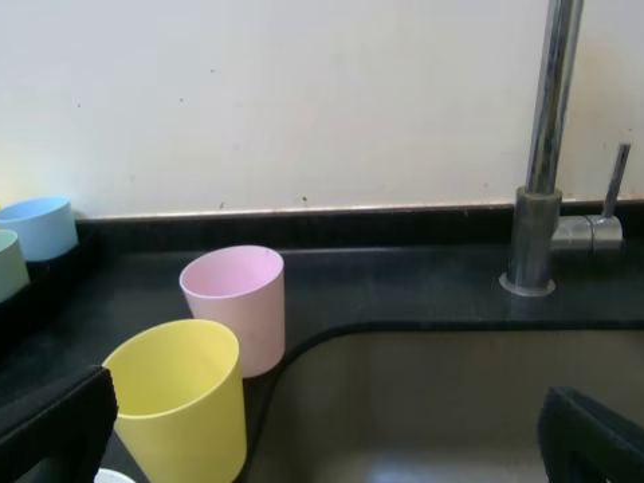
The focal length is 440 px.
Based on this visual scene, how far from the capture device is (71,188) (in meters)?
0.528

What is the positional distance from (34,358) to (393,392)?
1.034 ft

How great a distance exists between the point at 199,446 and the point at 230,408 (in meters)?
0.023

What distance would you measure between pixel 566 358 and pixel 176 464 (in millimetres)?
312

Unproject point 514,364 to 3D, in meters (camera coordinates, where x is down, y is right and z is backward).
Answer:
(0.103, 0.162, -0.366)

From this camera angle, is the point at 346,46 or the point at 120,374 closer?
the point at 120,374

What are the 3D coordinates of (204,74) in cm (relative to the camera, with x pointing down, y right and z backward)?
(-17.2, -12.0, -45.4)

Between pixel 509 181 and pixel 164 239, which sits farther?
pixel 164 239

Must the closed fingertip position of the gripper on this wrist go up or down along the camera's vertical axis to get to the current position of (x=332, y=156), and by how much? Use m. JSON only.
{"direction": "up", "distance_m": 0.124}

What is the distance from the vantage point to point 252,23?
42.9 centimetres

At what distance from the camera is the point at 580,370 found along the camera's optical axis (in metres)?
0.360

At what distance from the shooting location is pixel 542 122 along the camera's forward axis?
344mm

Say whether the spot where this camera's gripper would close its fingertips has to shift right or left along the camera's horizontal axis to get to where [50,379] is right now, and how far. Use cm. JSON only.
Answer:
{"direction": "left", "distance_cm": 22.3}

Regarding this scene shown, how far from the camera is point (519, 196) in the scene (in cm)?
37.4

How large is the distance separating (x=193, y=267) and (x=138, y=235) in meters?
0.239

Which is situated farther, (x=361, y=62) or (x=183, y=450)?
(x=361, y=62)

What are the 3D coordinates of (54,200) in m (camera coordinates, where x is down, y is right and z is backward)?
(-0.047, -0.309, -0.509)

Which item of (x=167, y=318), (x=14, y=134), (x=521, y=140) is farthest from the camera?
(x=14, y=134)

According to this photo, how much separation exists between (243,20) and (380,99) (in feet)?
0.506

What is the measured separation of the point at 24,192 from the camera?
1.765ft

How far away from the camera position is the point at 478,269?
1.455 ft

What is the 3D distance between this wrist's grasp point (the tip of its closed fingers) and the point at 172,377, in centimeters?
20.0

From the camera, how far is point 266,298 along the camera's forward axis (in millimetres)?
306

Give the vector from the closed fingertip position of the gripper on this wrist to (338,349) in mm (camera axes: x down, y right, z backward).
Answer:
(60, 13, -271)

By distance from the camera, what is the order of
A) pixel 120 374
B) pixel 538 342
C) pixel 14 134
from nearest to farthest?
1. pixel 120 374
2. pixel 538 342
3. pixel 14 134

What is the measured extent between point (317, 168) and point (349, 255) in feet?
0.337

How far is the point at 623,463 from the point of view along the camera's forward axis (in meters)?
0.074
